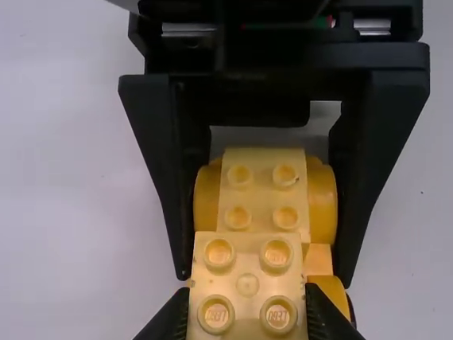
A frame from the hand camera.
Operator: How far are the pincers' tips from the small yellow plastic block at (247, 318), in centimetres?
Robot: That's about 1.2 centimetres.
